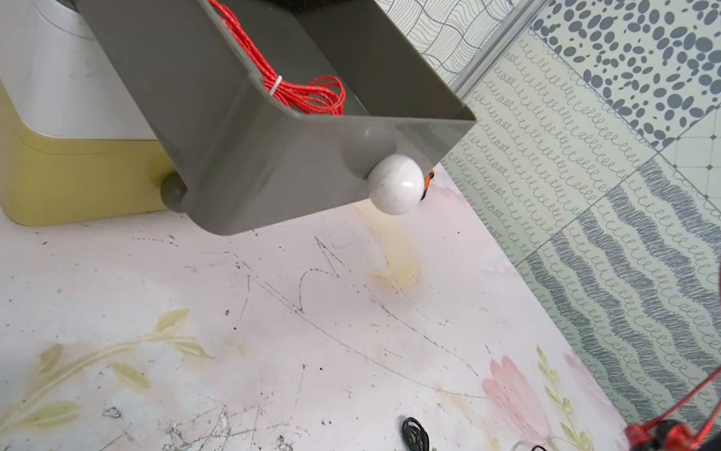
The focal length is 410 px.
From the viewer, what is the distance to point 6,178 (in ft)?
0.79

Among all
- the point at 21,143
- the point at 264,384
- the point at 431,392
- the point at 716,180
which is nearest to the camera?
the point at 21,143

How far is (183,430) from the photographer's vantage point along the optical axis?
0.24 m

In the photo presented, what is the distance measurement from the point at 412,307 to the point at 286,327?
182 millimetres

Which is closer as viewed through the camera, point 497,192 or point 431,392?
point 431,392

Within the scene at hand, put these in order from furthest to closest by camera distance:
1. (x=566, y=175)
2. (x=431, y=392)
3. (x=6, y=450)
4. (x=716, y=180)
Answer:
(x=566, y=175), (x=716, y=180), (x=431, y=392), (x=6, y=450)

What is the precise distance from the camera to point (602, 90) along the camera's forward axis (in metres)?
0.75

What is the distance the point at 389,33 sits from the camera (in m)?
0.30

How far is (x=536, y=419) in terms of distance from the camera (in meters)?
0.49

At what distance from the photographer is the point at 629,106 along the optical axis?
72.3cm

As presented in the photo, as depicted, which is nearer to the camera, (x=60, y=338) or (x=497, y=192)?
(x=60, y=338)

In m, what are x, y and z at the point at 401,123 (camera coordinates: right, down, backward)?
(0.017, -0.042, -0.190)

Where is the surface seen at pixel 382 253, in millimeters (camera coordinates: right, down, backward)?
(24, 34, -508)

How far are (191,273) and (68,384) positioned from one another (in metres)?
0.11

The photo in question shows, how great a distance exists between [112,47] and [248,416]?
8.54 inches

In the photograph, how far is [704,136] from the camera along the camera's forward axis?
0.66 meters

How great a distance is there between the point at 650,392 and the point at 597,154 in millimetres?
375

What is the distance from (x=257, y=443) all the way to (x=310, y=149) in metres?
0.20

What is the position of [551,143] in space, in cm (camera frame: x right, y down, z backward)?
(34.6, -13.9, -80.0)

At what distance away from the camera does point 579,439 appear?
52.4cm

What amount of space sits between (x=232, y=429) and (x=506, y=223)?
0.71 meters

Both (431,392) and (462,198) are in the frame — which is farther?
(462,198)

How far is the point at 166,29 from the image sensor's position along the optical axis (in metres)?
0.15
